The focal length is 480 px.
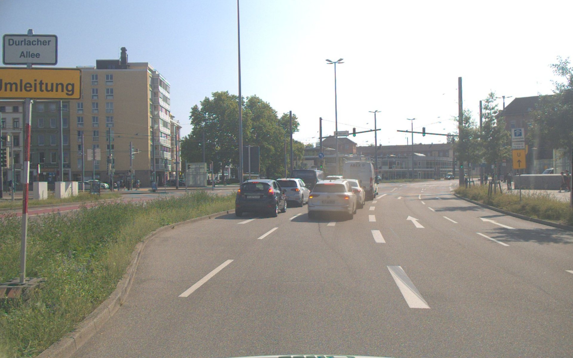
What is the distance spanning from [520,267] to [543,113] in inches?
422

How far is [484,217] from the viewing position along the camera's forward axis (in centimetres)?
1954

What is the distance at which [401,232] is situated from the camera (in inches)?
544

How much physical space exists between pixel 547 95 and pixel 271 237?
11056mm

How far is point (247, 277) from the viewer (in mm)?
7419

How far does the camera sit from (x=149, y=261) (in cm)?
882

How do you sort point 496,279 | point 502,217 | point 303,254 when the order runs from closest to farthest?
point 496,279
point 303,254
point 502,217

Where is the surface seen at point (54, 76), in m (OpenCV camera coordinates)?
(-2.61, -1.05, 5.31)

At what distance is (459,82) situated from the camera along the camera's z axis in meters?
47.6

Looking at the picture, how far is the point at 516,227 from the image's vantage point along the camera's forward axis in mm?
15322

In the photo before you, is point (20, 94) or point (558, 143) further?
point (558, 143)

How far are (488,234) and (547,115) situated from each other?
579 centimetres

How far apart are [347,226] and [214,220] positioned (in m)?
4.92

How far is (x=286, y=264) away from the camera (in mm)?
8655

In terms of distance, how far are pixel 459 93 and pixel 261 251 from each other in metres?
42.1

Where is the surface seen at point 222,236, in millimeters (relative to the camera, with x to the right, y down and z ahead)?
(-1783, 1492, 12430)

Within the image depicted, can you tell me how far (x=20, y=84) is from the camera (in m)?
5.29

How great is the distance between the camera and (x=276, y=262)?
29.0 ft

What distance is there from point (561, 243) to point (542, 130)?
686 cm

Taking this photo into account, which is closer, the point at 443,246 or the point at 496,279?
the point at 496,279

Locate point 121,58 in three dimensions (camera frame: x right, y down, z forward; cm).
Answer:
(-195, -129, 553)

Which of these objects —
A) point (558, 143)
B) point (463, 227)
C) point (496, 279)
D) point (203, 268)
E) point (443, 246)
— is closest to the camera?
point (496, 279)
